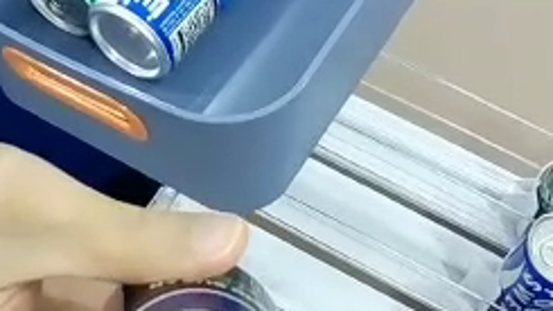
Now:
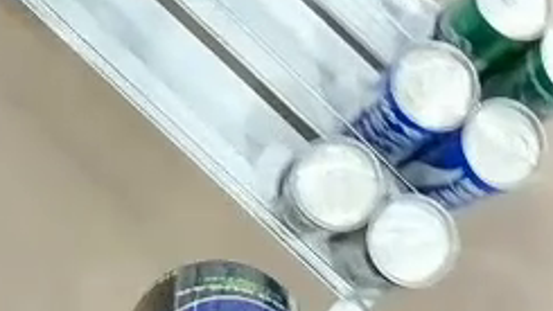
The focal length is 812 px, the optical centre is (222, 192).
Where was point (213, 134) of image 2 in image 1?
out of view
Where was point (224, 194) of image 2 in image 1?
out of view
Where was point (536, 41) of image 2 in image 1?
out of view
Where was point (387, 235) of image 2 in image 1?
out of view
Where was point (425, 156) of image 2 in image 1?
out of view
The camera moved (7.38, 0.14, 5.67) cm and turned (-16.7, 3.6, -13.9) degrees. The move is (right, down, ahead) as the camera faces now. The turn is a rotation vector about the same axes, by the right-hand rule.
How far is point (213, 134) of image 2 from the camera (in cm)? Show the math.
In image 1: out of view, so can't triangulate
Depth by eye ≈ 56.5 cm
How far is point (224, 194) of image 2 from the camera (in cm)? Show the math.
In image 1: out of view, so can't triangulate
Depth by eye ≈ 56.6 cm
